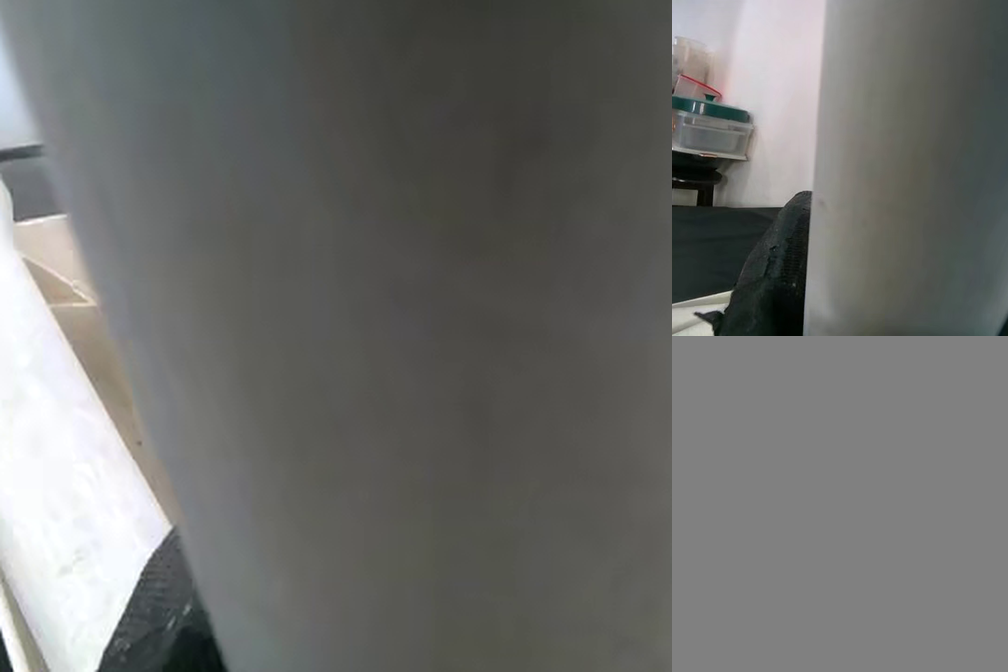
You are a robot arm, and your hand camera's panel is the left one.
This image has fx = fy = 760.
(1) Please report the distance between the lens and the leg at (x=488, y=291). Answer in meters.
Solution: 0.056 m
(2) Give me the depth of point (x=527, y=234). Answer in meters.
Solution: 0.054 m
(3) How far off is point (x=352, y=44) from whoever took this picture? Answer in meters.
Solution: 0.053 m
